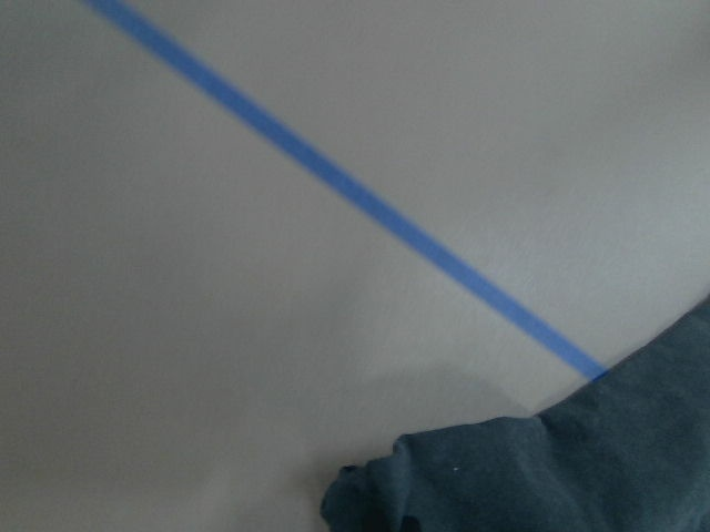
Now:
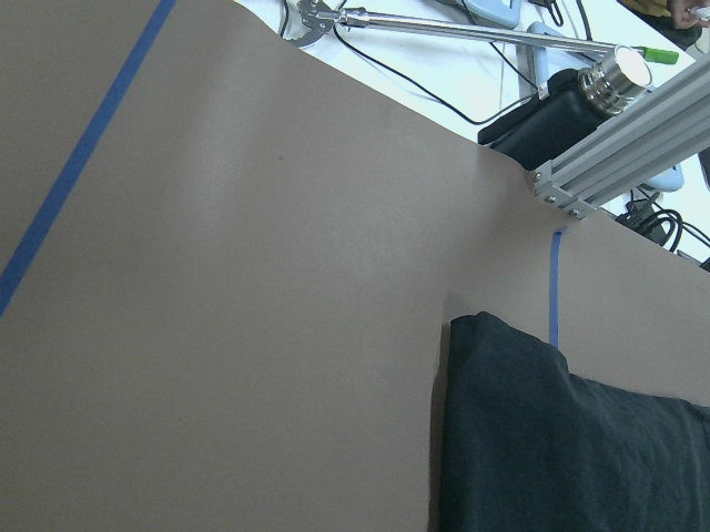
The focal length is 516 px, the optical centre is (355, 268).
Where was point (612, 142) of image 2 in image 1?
out of view
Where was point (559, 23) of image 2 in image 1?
out of view
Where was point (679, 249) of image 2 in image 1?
out of view
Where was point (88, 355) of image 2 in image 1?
out of view
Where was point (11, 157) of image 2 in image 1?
out of view
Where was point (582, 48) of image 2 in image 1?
out of view
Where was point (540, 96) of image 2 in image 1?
out of view
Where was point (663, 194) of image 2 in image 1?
out of view
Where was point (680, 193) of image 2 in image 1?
out of view
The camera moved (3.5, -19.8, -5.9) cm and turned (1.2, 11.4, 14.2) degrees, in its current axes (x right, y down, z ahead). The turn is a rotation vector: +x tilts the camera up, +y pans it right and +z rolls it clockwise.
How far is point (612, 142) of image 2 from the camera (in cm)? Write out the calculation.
Match in image 1: out of view, so can't triangulate
Estimated depth ≈ 43.8 cm
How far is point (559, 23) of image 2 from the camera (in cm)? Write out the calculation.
Match in image 1: out of view, so can't triangulate
Estimated depth ≈ 87.4 cm
